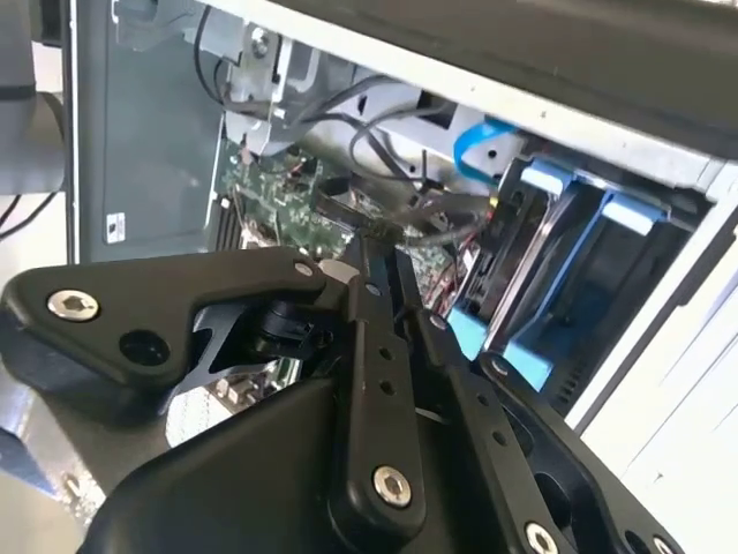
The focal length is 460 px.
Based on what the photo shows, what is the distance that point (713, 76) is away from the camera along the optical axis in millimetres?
128

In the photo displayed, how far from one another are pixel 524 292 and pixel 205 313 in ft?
0.493

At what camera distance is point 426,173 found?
13.87 inches

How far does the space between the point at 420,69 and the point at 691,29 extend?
3.44 inches

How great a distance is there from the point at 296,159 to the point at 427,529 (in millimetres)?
395

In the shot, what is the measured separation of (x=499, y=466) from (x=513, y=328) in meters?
0.140

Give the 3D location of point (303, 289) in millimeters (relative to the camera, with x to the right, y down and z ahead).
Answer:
(-15, 3, 110)

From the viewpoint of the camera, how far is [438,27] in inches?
6.68

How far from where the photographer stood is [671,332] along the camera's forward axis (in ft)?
1.018

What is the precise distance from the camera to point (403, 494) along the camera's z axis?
0.064m

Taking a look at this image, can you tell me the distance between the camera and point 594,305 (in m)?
0.309

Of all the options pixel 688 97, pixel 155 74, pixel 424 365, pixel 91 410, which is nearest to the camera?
pixel 91 410

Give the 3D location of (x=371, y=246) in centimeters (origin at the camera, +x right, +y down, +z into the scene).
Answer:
(0.2, -1.0, 15.3)

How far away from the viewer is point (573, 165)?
0.167m

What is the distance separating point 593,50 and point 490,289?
3.91 inches

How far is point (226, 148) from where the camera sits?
0.474 metres

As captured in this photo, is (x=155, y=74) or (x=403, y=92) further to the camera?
(x=155, y=74)

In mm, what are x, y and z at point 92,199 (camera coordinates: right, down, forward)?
(-239, -66, 394)

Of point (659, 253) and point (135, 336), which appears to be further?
point (659, 253)

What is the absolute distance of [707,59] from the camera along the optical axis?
0.421 ft

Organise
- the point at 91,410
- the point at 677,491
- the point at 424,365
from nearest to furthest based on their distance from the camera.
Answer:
the point at 91,410
the point at 424,365
the point at 677,491

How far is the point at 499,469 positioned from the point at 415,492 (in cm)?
1.8
